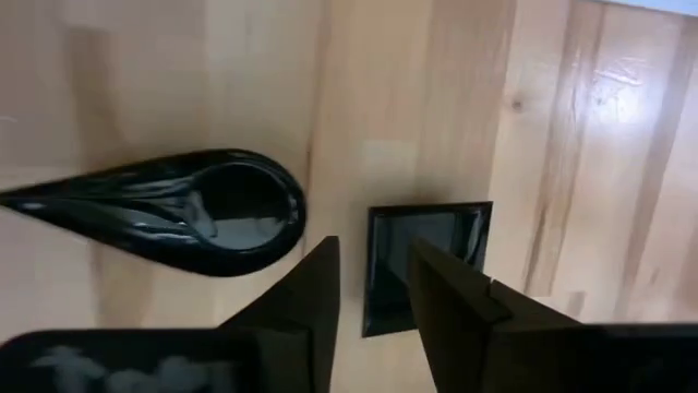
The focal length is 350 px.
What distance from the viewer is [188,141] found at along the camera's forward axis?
0.135 m

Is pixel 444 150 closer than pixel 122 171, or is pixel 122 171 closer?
pixel 122 171

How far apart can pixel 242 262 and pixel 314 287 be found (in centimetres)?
7.6

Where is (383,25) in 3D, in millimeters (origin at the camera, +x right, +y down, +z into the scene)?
(15, -70, 147)

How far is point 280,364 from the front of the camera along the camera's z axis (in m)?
0.042

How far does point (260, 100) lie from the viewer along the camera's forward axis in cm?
14.0

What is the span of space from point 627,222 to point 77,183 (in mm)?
282

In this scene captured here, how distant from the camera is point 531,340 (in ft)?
0.173

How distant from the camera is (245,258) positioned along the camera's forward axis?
140 millimetres

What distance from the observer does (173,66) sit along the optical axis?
0.420ft

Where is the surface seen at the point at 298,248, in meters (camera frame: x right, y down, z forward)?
(-0.022, 0.024, 0.158)

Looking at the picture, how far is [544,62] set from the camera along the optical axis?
0.574 feet

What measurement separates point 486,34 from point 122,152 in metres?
0.160

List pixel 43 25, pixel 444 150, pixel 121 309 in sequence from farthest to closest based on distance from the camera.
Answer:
pixel 444 150
pixel 121 309
pixel 43 25

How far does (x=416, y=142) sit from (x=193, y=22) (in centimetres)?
10.1

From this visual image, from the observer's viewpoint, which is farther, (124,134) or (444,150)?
(444,150)

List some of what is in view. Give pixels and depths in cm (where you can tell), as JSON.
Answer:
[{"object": "square plate", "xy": [401, 251]}, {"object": "teardrop plate", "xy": [164, 213], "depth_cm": 12.3}]

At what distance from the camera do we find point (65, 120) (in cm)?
12.2
